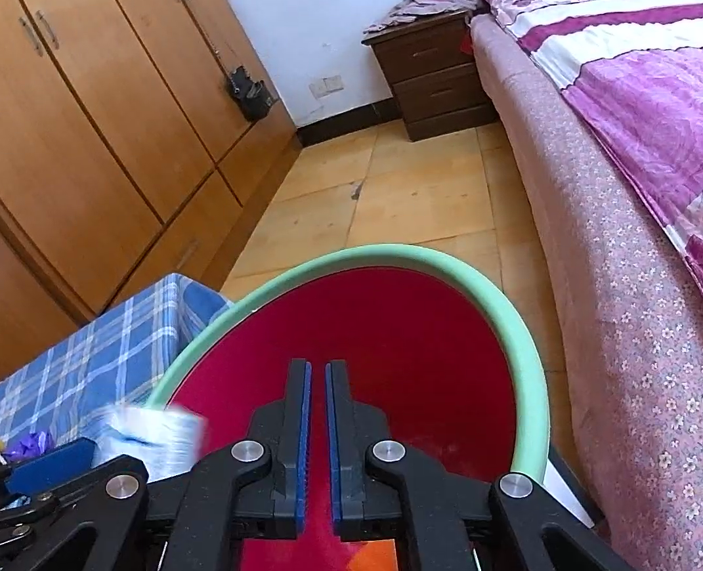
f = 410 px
- how far between the surface at [652, 279] and the surface at [352, 209]
(in metres) Answer in JSON.
- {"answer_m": 1.29}
- Is it the surface at [23, 314] or the surface at [161, 4] that's farther from the camera? Answer in JSON.
- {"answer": "surface at [161, 4]"}
- How far off is the surface at [161, 4] from the surface at [240, 136] (metres)? Answer in JSON.
- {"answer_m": 0.70}
- What's the depth of the surface at [467, 218] in this frame (metres)? Answer in JSON.
- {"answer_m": 1.23}
- Which would the camera see as farther away: the surface at [652, 279] or the surface at [350, 35]? Answer in JSON.
- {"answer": "surface at [350, 35]"}
